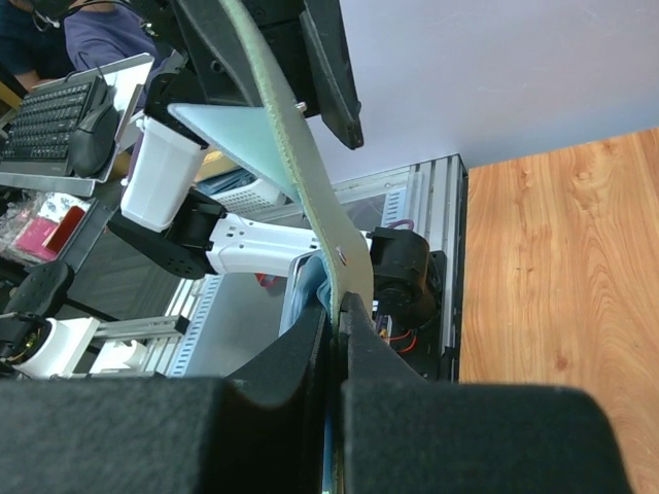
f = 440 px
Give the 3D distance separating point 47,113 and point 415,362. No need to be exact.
652 mm

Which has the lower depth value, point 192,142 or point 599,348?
Point 192,142

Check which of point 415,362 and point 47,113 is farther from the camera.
Point 47,113

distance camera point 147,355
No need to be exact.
848 mm

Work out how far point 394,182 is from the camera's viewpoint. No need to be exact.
794 mm

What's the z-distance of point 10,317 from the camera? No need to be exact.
899 mm

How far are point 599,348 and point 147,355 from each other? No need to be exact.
746 mm

